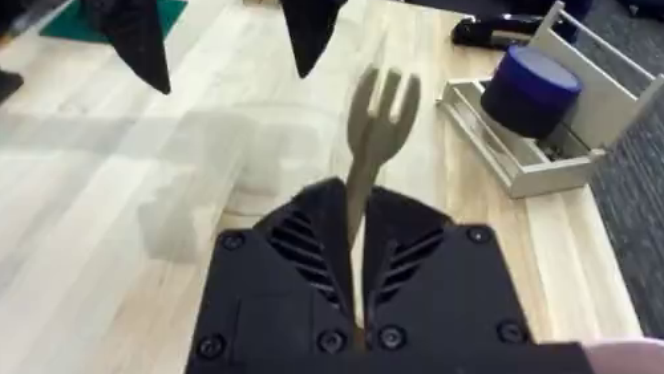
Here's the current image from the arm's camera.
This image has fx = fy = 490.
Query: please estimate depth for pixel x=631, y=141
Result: 2069 mm
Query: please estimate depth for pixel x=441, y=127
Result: 621 mm
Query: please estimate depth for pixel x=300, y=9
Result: 353 mm
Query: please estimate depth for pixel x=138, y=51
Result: 312 mm
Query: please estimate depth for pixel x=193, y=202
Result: 487 mm
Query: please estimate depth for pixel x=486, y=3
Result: 1530 mm
